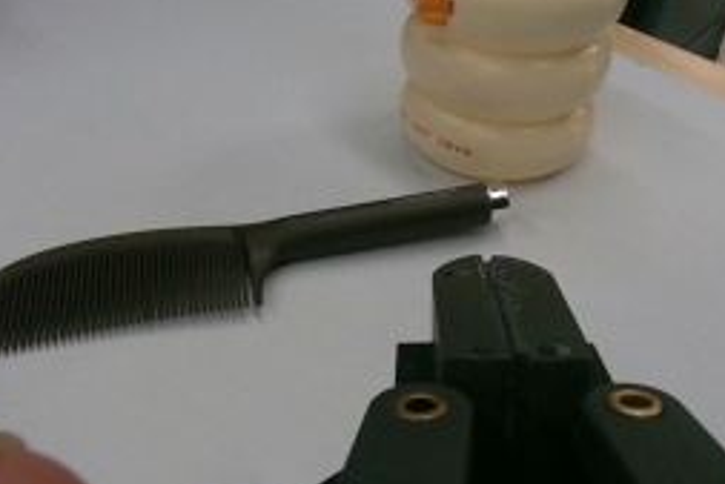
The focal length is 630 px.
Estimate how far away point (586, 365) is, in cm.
8.1
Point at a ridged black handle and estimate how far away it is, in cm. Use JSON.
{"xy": [405, 219], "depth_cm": 26.6}
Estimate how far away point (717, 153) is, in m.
0.354
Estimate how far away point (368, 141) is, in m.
0.336
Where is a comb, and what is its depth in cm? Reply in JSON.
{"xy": [104, 284], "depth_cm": 24.0}
